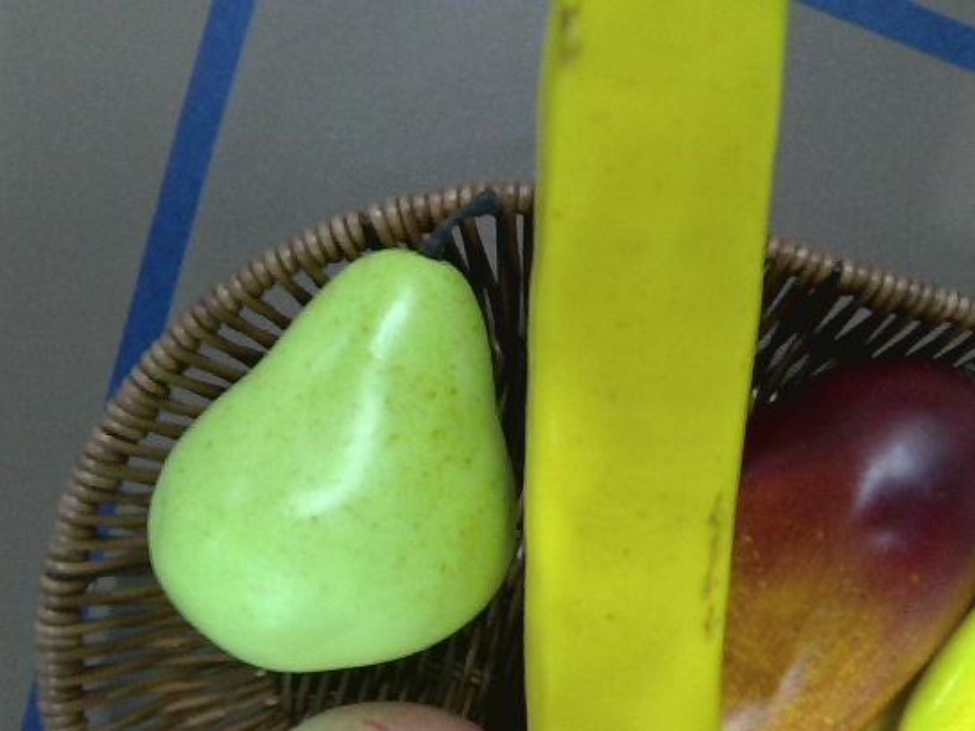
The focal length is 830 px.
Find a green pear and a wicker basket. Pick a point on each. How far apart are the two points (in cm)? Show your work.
Green pear: pixel (334, 506), depth ≈ 15.8 cm
Wicker basket: pixel (155, 715), depth ≈ 21.8 cm
Gap across the image ≈ 8.8 cm
Depth gap = 21.8 − 15.8 = 6.0 cm
Total distance = √(gap across the image² + depth gap²) = √(8.8² + 6.0²) = 10.7 cm
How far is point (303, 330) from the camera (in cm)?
16.9
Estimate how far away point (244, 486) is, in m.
0.16
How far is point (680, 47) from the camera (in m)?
0.13
